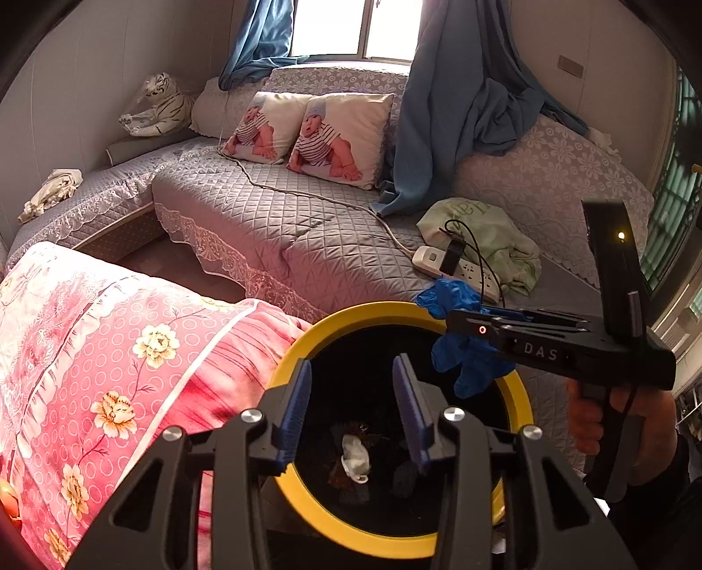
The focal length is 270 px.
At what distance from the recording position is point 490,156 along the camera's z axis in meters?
0.728

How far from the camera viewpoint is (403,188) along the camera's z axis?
2.439 feet

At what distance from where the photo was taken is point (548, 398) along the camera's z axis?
0.349 meters

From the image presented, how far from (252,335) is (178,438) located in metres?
0.203

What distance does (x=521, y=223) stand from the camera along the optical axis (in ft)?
2.527

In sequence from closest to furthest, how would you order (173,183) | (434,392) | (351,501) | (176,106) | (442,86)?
1. (434,392)
2. (351,501)
3. (442,86)
4. (173,183)
5. (176,106)

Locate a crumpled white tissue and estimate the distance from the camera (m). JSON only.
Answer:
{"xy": [354, 456], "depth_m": 0.365}

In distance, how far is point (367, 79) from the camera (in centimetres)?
87.7

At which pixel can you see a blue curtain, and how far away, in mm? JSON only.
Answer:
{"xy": [461, 110], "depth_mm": 693}

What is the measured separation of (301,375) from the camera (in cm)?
10.8

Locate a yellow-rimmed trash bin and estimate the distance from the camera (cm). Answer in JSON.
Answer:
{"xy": [334, 518], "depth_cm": 15.5}

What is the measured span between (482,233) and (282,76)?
52.75 inches

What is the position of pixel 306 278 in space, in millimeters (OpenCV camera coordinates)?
(-99, -44, 588)

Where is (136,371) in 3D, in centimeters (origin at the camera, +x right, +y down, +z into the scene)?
(-18.6, 6.3, 17.2)

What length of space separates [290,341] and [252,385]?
74mm

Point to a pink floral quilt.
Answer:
(88, 373)

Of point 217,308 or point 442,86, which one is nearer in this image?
point 217,308

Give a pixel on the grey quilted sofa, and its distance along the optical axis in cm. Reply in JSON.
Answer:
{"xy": [307, 219], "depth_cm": 65.4}

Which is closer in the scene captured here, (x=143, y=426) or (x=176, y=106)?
(x=143, y=426)

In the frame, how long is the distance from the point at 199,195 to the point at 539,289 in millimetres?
1038

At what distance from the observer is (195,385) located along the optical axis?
0.631 feet

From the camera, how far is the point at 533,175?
681mm
